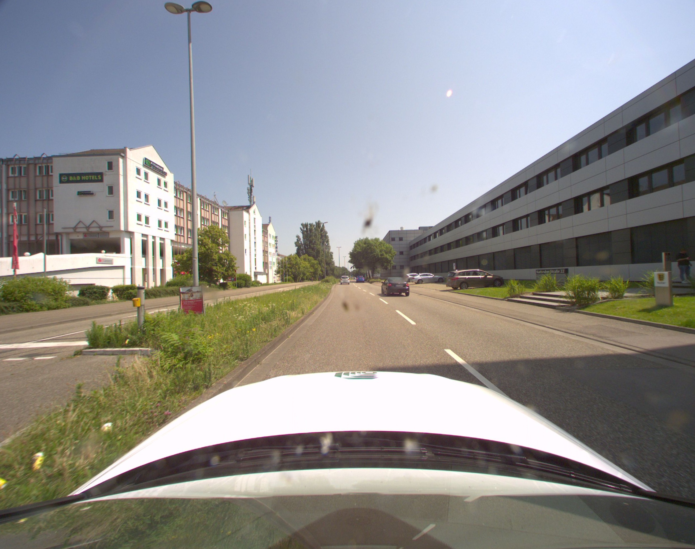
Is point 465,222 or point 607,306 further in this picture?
point 465,222

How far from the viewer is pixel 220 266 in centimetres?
3446

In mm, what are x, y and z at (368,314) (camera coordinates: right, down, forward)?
(638, 1622, 10280)

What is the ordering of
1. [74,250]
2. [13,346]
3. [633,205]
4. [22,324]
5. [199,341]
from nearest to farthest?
1. [199,341]
2. [13,346]
3. [22,324]
4. [633,205]
5. [74,250]

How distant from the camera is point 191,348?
12.7 feet

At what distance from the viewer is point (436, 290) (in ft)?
76.5

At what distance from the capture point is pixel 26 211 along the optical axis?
31.3 m

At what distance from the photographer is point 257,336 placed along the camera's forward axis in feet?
18.0

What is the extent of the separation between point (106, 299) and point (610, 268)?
37.5 metres

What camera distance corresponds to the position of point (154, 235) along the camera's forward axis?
115ft

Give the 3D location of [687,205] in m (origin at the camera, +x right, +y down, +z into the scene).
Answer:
(17.24, -3.41, 13.37)

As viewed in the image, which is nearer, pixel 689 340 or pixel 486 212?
pixel 689 340

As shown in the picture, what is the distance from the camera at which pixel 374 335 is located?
668cm

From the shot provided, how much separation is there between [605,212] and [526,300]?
501 inches

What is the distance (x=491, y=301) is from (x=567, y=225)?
45.7ft

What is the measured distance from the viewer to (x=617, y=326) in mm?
6643

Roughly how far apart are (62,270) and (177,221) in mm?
17900

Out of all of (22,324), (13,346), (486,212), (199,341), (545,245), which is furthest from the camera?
(486,212)

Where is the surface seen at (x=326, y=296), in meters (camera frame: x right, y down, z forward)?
(-1.78, 1.60, 18.15)

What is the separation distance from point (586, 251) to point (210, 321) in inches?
987

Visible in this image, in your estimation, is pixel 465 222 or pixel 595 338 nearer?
pixel 595 338

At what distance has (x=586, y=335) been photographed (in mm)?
6114

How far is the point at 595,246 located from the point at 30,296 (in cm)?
3623
